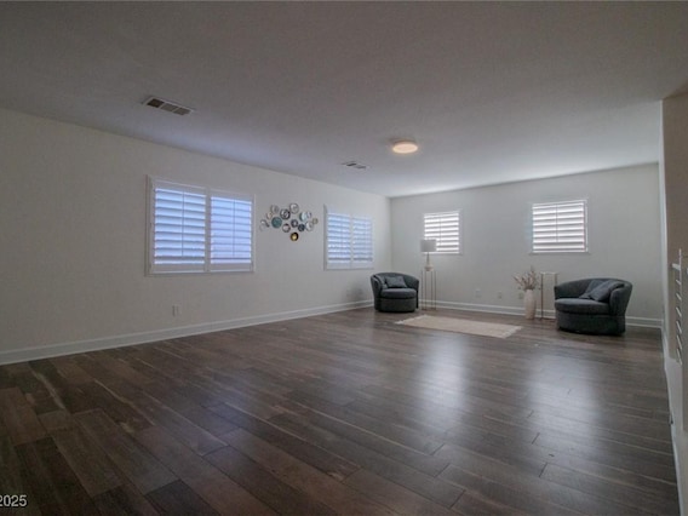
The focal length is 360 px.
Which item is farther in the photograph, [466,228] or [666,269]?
[466,228]

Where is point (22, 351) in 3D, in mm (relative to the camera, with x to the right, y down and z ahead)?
(-3263, 953, 3647)

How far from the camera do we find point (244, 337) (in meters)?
4.79

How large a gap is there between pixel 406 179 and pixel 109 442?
18.9ft

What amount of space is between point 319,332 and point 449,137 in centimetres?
310

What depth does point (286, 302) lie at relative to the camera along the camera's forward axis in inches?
245

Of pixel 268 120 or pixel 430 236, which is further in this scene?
pixel 430 236

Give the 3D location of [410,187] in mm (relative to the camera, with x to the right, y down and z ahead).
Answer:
(1348, -1441, 7252)

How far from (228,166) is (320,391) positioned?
153 inches

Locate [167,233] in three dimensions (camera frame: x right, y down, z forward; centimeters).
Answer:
(-233, -33, 473)

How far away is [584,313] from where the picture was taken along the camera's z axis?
4.92m

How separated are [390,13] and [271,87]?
51.7 inches

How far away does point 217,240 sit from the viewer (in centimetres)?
526

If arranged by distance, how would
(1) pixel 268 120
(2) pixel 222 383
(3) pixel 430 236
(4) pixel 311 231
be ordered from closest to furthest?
(2) pixel 222 383 < (1) pixel 268 120 < (4) pixel 311 231 < (3) pixel 430 236

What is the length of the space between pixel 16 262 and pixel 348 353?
3529 mm

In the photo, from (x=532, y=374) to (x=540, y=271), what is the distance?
379 centimetres

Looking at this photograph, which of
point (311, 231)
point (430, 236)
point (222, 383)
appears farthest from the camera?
point (430, 236)

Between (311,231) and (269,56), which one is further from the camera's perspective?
(311,231)

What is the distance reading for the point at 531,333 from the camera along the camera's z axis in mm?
4977

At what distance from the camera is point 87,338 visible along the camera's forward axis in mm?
4060

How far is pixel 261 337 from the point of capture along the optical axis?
15.7 feet

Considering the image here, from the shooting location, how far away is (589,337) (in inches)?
187

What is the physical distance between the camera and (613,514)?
1470 mm
